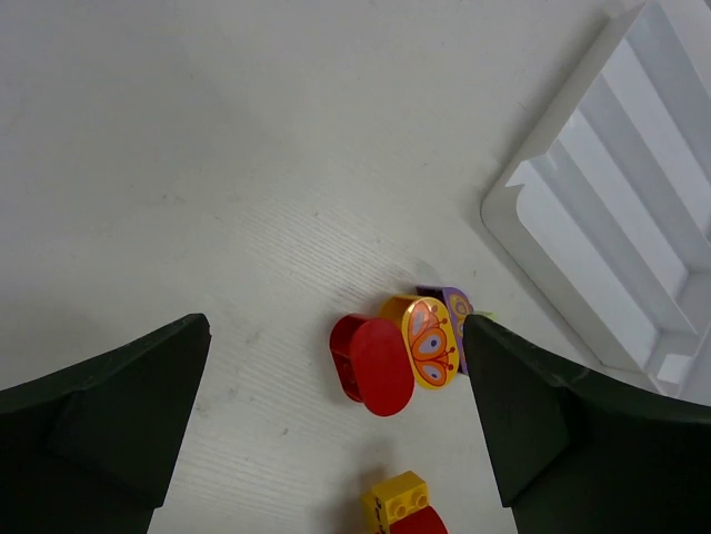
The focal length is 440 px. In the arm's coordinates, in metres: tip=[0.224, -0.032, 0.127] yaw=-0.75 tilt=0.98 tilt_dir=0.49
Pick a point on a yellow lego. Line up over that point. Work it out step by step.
Yellow lego: pixel (393, 500)
Going straight down, the gripper lands at: (257, 302)
Offset right in the picture ≈ 0.076 m
Offset up in the picture ≈ -0.122 m
Picture right, in the arm's axes = (cos(yaw), sin(yaw)) = (cos(-0.75), sin(-0.75)) = (0.732, -0.682)
Picture up, in the arm's axes = (-sin(yaw), cos(yaw)) = (0.682, 0.732)
Move = offset right * picture right + offset up * picture up = 0.076 * (0.732, -0.682) + (-0.122) * (0.682, 0.732) = (-0.028, -0.141) m
Target = tip + move = (0.224, -0.032) + (-0.028, -0.141) = (0.196, -0.173) m
Distance to move = sqrt((-0.028)^2 + (-0.141)^2) = 0.144 m
Lined up before the move (within 0.02 m)? 0.144 >= 0.02, so no
